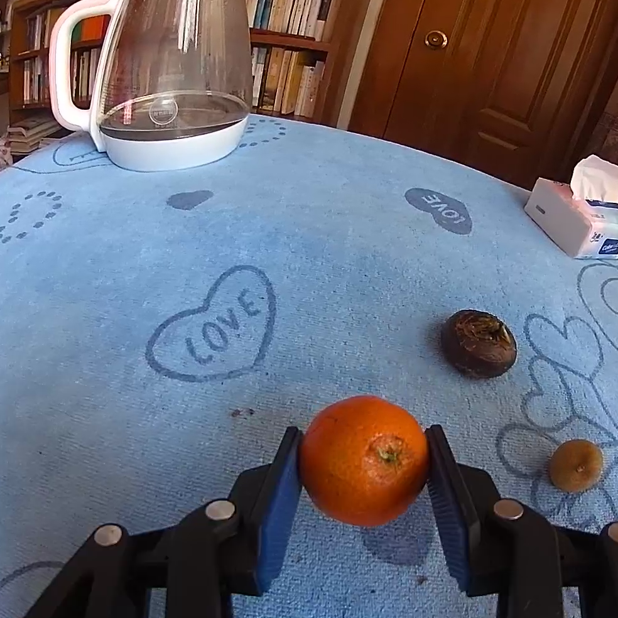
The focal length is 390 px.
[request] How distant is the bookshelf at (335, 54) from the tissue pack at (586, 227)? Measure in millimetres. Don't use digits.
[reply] Nine hundred sixty millimetres
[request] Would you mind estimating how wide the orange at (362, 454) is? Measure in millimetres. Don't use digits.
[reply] Thirty-seven millimetres
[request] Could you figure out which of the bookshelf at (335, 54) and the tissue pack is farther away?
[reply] The bookshelf
